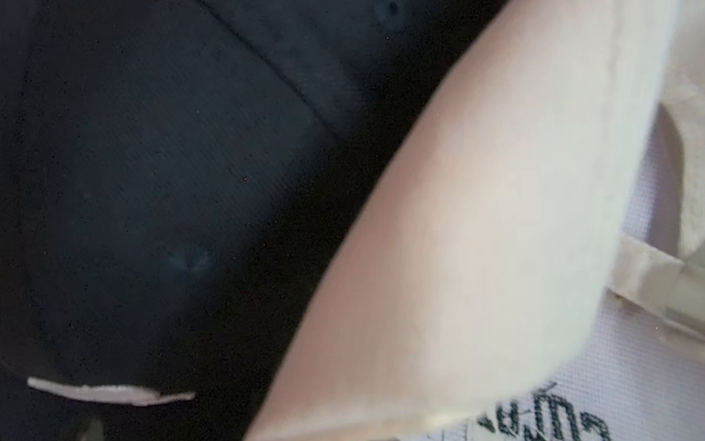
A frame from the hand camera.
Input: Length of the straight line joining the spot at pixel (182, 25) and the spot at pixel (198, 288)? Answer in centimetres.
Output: 5
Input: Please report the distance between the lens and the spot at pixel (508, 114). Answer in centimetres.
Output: 8
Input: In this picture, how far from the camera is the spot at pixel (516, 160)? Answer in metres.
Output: 0.07
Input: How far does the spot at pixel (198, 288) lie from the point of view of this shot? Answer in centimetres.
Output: 10
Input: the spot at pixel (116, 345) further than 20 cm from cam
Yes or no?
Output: No
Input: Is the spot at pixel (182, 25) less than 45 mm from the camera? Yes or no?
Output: No
